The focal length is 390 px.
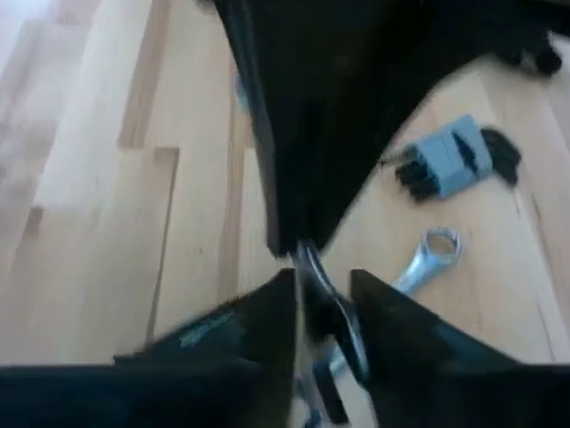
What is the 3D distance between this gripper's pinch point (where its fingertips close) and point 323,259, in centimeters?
11.3

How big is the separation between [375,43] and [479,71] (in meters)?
0.264

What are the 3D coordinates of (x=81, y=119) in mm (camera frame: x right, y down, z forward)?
(-144, -67, 272)

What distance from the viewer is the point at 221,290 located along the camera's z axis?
0.213 metres

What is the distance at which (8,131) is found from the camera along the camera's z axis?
0.268 m

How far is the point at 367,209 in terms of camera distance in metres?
0.236

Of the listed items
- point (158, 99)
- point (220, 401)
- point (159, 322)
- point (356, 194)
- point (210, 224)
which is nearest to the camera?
point (220, 401)

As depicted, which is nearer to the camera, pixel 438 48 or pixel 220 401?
pixel 220 401

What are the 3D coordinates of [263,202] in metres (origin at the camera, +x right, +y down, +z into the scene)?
(-0.014, -0.007, 0.239)

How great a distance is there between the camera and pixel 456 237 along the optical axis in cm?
22.6

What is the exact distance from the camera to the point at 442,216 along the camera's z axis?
0.766 feet

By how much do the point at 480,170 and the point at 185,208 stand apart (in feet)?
0.608

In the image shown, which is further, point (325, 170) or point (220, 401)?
point (325, 170)

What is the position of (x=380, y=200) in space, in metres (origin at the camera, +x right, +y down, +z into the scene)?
(0.060, -0.008, 0.239)

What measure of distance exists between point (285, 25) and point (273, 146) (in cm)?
2.5

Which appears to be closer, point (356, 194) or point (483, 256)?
point (356, 194)

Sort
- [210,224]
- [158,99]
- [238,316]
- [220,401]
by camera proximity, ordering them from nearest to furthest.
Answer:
1. [220,401]
2. [238,316]
3. [210,224]
4. [158,99]

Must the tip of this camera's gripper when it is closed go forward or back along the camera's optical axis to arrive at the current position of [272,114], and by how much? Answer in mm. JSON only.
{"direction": "back", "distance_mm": 27}

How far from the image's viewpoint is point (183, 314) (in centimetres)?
20.7

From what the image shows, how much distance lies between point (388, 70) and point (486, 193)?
19.4 centimetres

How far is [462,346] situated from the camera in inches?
2.47

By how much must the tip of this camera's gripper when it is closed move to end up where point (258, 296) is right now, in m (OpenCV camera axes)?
(-0.017, -0.002, -0.025)

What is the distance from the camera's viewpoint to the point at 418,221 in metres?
0.232

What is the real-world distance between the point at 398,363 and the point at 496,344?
0.535 ft

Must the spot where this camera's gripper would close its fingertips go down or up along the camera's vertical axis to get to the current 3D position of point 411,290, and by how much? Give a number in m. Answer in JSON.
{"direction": "down", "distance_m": 0.022}

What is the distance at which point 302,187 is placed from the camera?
9.5cm

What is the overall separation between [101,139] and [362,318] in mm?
239
